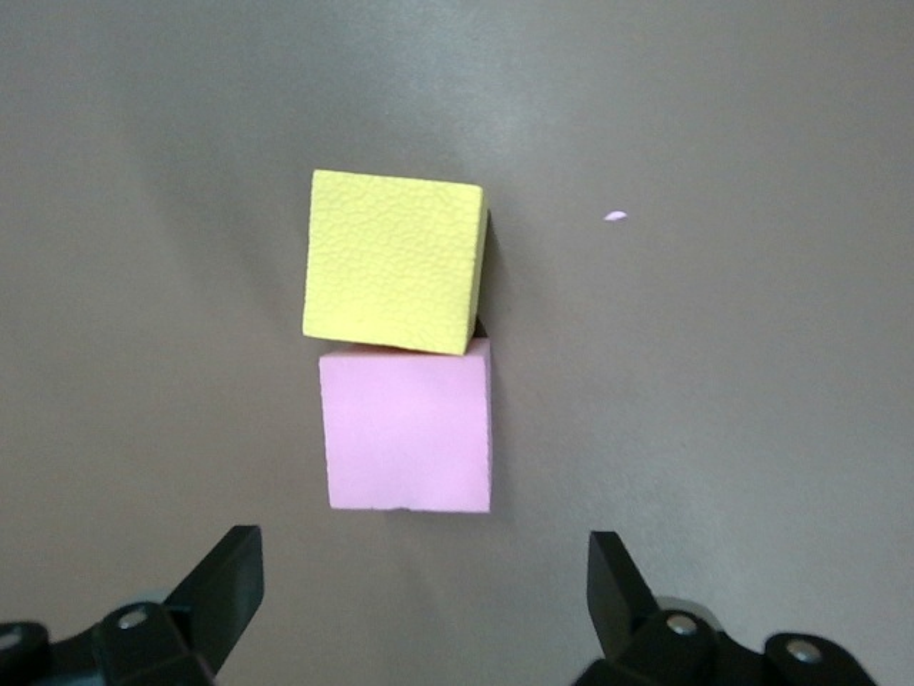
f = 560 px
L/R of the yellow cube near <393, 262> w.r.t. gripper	left
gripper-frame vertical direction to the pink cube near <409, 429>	up
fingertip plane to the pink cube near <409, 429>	4.7 cm
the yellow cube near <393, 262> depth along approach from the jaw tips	4.1 cm
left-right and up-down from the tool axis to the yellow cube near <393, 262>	left: 1.4 cm, up: 9.0 cm
